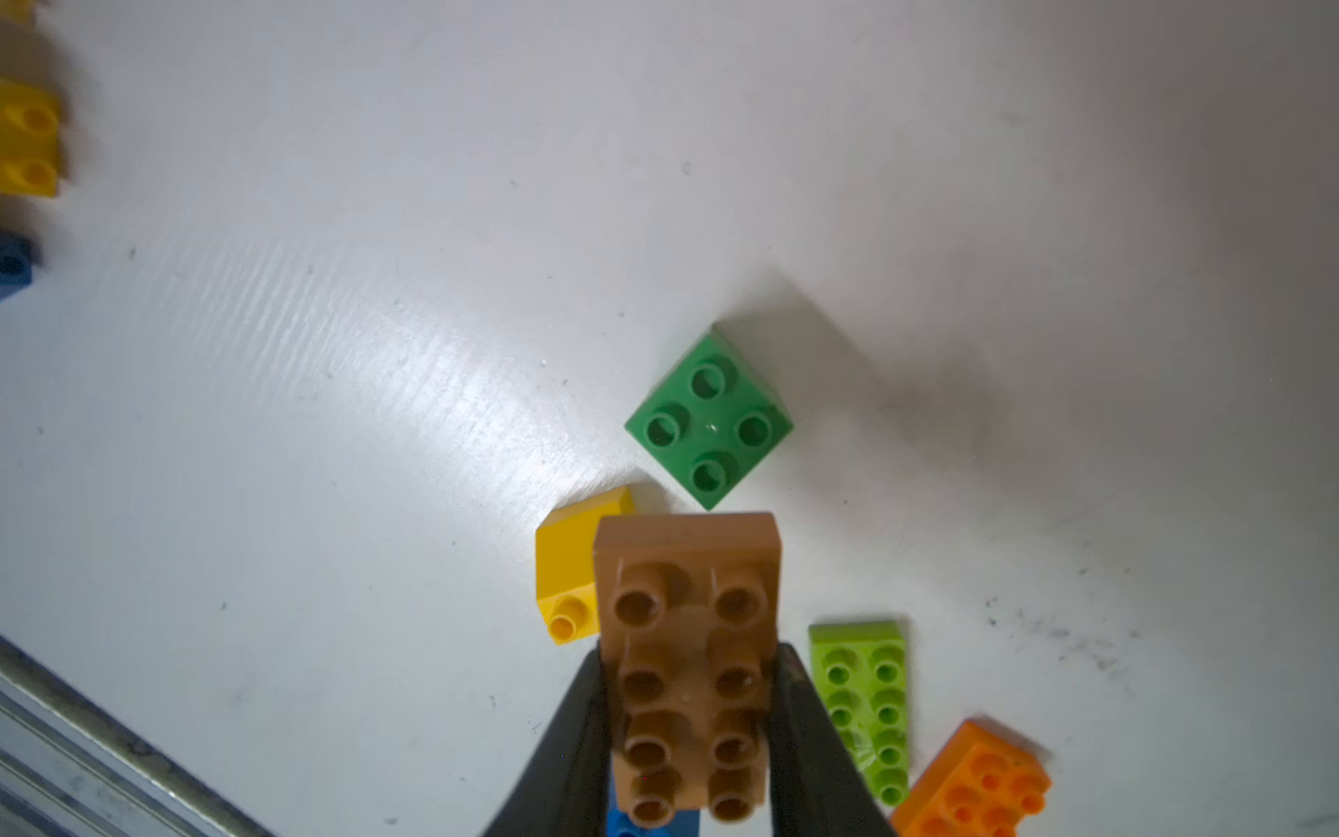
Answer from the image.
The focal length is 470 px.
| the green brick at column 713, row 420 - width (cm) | 3.2 |
